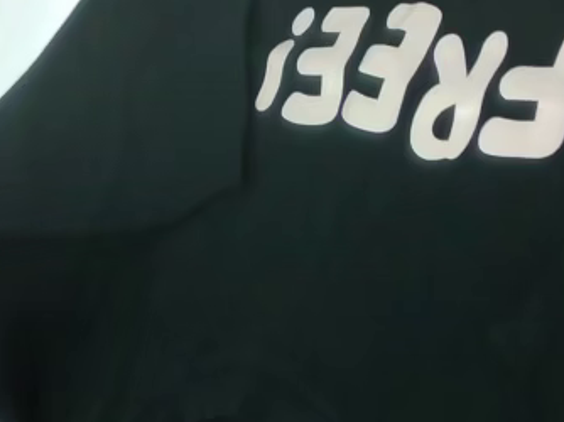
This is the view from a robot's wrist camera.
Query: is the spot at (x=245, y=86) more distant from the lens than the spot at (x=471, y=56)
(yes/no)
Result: yes
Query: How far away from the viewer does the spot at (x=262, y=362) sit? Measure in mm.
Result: about 402 millimetres
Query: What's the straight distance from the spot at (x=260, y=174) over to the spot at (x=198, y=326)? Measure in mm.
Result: about 72 millimetres
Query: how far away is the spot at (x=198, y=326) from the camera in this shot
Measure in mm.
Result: about 443 millimetres
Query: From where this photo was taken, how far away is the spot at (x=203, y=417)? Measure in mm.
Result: about 414 millimetres
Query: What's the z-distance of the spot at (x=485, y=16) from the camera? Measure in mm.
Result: about 381 millimetres
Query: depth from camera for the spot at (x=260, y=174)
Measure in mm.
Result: about 447 millimetres
